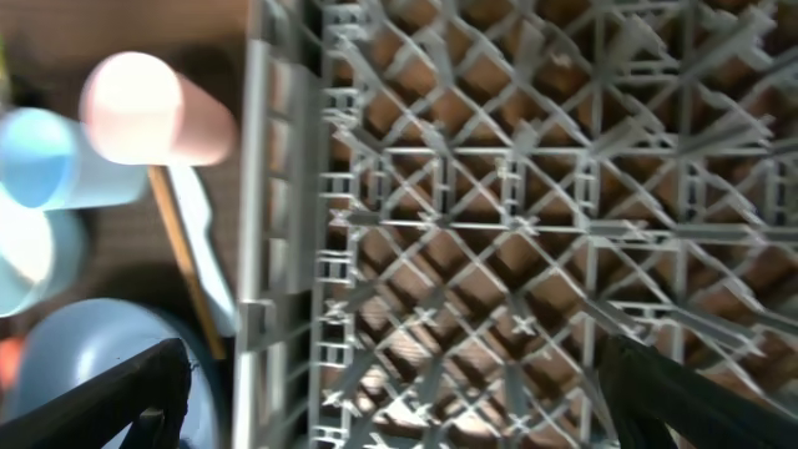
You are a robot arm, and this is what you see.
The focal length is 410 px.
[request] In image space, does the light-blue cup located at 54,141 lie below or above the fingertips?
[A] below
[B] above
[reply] B
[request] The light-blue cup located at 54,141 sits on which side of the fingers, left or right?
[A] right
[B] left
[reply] B
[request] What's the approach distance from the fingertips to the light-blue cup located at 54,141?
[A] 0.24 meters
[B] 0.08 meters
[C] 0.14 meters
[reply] A
